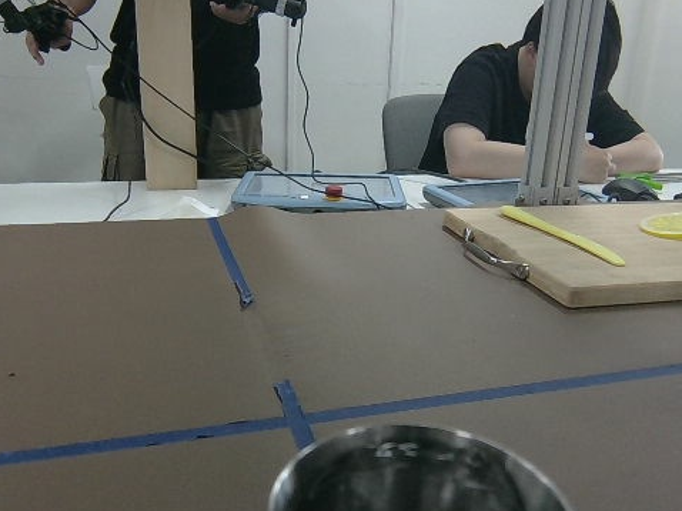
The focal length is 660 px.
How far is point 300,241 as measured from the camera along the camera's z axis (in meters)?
0.64

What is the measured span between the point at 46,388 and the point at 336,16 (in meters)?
2.41

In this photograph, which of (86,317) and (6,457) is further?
(86,317)

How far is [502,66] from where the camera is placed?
5.273 feet

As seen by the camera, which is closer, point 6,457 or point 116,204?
point 6,457

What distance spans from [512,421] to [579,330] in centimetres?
14.2

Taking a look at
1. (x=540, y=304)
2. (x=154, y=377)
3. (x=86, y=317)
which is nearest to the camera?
(x=154, y=377)

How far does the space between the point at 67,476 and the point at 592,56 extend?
0.68m

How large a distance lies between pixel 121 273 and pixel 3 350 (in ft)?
0.47

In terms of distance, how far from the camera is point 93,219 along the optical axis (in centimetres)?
105.9

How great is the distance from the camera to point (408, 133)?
203.1 centimetres

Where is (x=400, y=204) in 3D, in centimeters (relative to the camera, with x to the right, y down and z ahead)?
(10.0, -8.5, 111.5)

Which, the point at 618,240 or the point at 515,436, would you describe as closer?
the point at 515,436

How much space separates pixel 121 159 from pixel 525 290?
1.29 metres

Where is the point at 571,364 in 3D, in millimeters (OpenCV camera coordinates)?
(143, 68, 409)

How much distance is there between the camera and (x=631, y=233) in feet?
2.10

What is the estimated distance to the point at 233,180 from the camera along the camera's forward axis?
137.3 centimetres

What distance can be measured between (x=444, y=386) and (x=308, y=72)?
2.36m

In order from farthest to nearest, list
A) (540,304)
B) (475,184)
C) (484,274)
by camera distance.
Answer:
(475,184) > (484,274) > (540,304)

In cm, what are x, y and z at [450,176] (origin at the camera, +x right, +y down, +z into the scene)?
(23.3, -16.9, 141.4)

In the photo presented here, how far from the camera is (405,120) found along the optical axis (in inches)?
79.81

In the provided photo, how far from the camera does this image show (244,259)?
1.898 feet

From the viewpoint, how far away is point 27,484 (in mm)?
284
